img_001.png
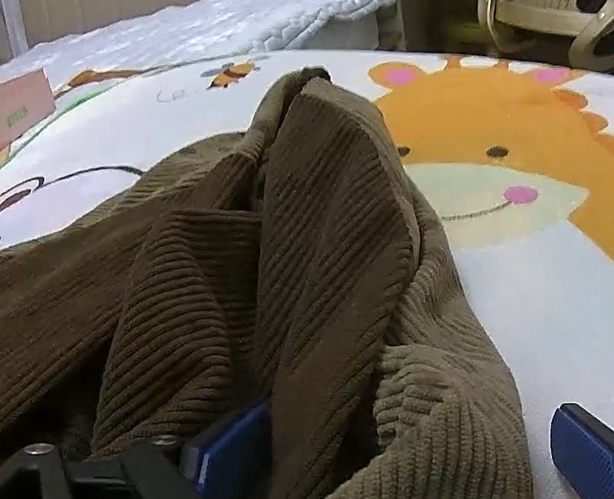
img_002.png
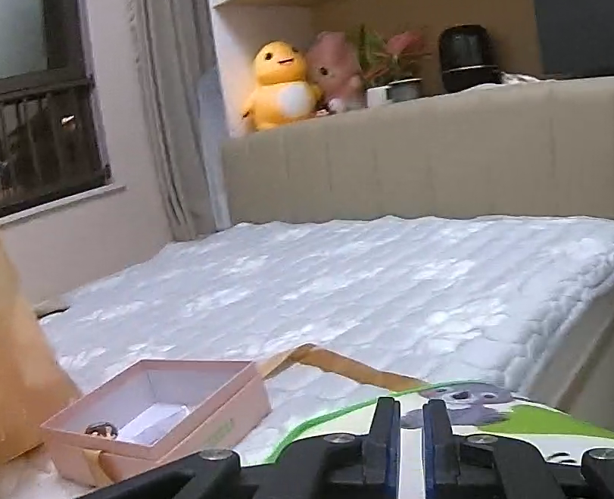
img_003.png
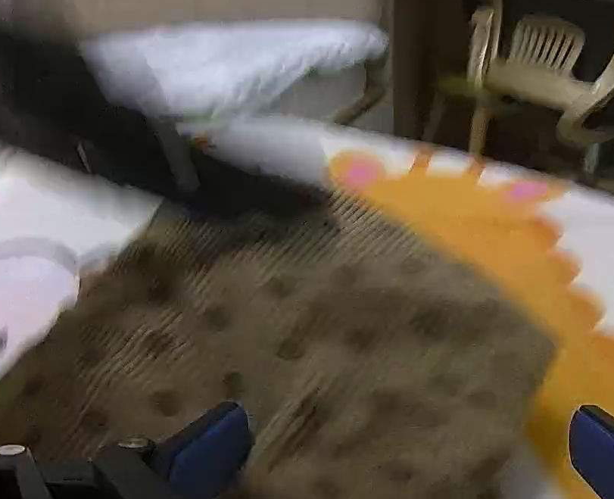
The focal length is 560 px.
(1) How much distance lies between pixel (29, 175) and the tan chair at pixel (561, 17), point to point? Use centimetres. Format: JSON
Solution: {"value_cm": 114.4}
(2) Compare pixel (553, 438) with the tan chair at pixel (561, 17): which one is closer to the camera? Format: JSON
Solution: {"value": "pixel (553, 438)"}
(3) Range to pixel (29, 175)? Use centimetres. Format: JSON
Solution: {"value_cm": 54.5}
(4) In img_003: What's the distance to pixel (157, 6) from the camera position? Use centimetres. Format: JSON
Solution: {"value_cm": 160.6}
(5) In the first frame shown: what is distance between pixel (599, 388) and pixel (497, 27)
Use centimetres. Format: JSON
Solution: {"value_cm": 128.3}
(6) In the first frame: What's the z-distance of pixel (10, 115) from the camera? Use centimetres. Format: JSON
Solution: {"value_cm": 66.2}
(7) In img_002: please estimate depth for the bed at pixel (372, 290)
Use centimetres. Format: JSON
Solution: {"value_cm": 101.2}
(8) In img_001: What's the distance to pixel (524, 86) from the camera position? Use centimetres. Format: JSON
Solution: {"value_cm": 38.9}
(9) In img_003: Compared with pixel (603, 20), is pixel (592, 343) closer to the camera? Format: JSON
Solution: {"value": true}
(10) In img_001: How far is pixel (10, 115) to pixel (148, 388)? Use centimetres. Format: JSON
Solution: {"value_cm": 65.3}
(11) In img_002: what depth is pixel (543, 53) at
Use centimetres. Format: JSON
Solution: {"value_cm": 157.3}
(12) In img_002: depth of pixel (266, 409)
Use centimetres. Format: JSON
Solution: {"value_cm": 64.3}
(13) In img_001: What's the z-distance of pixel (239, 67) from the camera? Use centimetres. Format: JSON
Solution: {"value_cm": 57.2}
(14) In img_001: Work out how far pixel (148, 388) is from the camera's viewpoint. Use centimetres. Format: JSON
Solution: {"value_cm": 15.3}
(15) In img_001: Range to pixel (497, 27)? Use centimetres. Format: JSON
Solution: {"value_cm": 124.7}
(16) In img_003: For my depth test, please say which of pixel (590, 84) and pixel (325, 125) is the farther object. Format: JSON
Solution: {"value": "pixel (325, 125)"}
